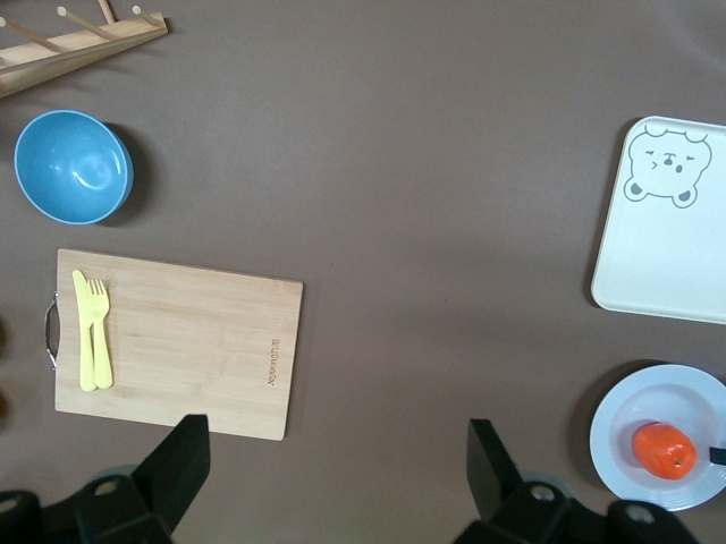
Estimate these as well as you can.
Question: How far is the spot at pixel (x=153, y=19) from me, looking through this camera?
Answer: Around 52.3 centimeters.

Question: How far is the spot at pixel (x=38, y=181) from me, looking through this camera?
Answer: Around 53.9 centimeters.

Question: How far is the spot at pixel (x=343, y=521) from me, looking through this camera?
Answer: Around 68.2 centimeters.

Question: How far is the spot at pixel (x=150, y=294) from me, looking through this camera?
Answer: Around 59.9 centimeters.

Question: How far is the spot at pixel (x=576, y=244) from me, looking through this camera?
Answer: Around 61.3 centimeters.

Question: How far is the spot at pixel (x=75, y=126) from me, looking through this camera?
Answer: Around 53.2 centimeters.

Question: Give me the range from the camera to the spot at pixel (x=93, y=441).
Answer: Around 64.7 centimeters.

